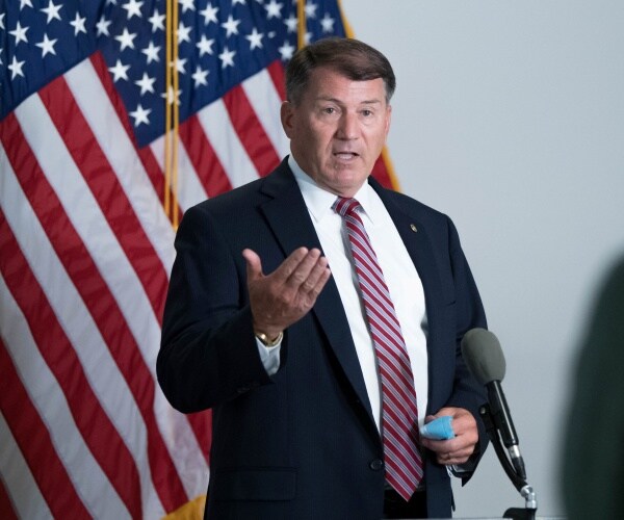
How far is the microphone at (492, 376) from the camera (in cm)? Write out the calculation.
Edges: (463, 336), (526, 479)
Real size across the line of sight ≈ 22.7 cm
Apparent size = √((526 - 463)² + (479 - 336)²) = 156 px
Focal length ≈ 3250 px
Distance = focal length · real size / apparent size = 3250 · 22.7 / 156 = 472.9 cm
